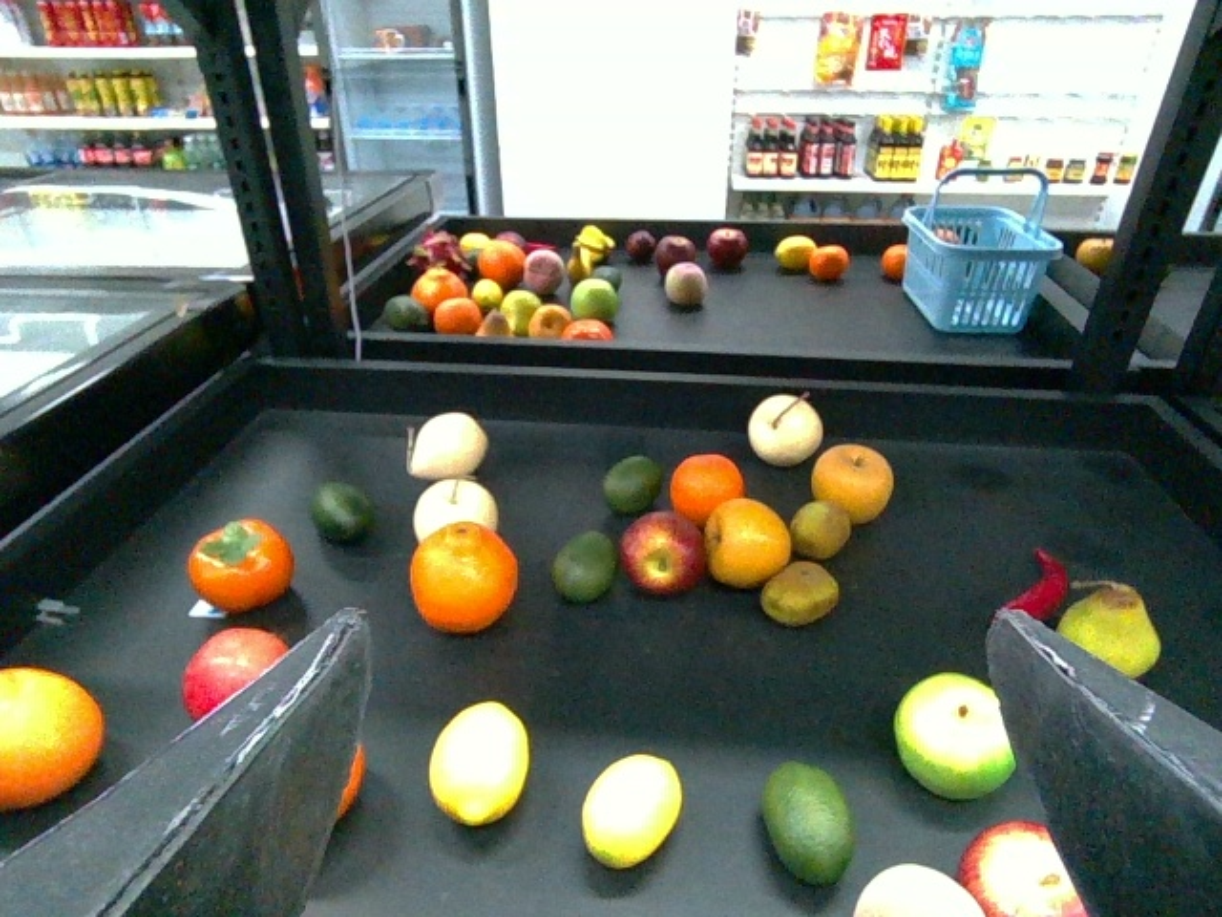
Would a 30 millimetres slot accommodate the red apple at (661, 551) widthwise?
no
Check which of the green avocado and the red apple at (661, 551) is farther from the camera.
the red apple
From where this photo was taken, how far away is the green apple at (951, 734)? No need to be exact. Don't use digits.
five hundred twenty-nine millimetres
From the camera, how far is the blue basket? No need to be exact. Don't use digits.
one thousand two hundred thirty millimetres
